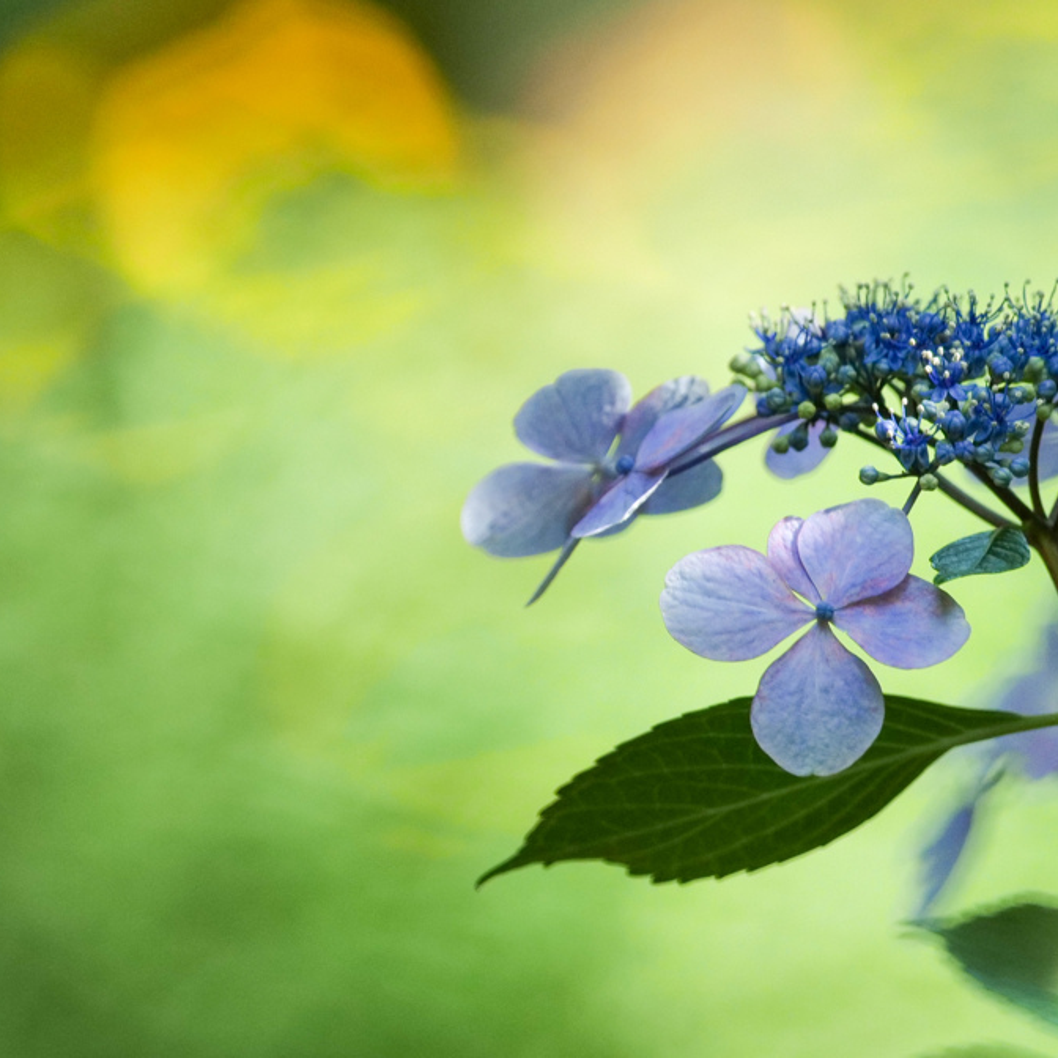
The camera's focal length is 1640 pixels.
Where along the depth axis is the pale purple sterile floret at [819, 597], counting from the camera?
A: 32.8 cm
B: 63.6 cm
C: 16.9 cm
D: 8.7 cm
C
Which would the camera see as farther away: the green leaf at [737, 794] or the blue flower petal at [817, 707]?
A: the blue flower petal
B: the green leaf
B
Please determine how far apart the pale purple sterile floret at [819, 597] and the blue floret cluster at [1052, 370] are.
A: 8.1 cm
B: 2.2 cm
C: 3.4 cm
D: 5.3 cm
C
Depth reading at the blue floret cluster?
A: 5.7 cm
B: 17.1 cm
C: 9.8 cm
B
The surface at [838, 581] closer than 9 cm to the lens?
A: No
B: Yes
A
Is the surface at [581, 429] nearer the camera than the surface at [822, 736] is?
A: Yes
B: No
B
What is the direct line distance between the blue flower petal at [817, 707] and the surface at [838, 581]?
1.4 cm.
